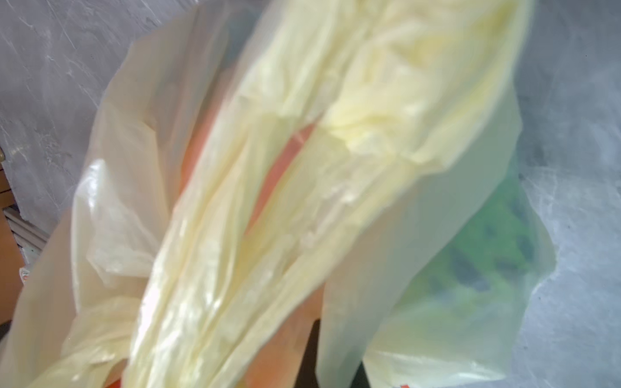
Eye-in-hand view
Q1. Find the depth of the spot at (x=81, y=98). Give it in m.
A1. 0.32

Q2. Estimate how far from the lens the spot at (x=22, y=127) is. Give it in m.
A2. 0.41

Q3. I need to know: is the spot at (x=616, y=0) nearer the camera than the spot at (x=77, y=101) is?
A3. Yes.

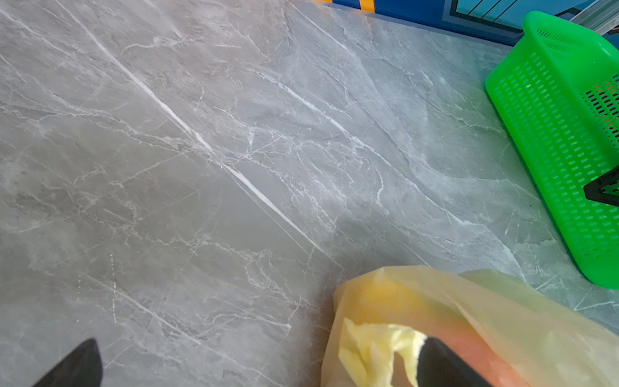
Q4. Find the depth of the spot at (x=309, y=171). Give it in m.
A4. 0.32

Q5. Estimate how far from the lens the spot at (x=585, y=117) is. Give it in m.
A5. 0.43

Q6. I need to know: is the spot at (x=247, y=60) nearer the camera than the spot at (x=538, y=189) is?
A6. Yes.

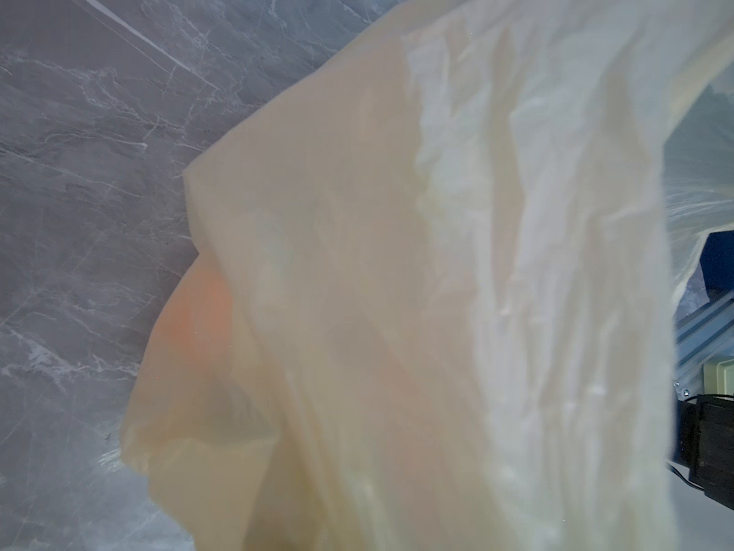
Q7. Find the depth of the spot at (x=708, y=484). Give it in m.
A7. 0.31

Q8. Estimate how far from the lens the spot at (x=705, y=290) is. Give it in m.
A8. 0.50

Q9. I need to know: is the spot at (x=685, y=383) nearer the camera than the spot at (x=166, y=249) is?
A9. No.

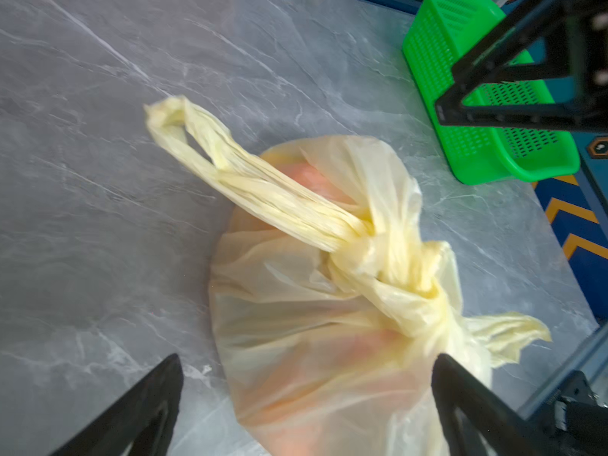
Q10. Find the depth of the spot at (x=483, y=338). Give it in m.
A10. 0.19

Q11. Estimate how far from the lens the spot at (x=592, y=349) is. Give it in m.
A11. 0.47

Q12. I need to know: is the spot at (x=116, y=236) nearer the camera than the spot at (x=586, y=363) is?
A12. Yes.

